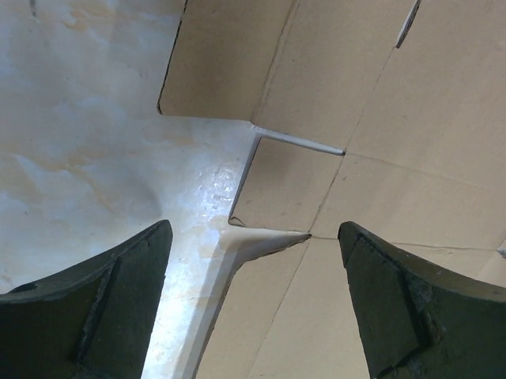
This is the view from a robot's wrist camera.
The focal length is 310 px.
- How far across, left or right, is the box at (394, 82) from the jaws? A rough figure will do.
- 3 in to the right
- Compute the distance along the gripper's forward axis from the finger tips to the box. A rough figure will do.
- 3 in
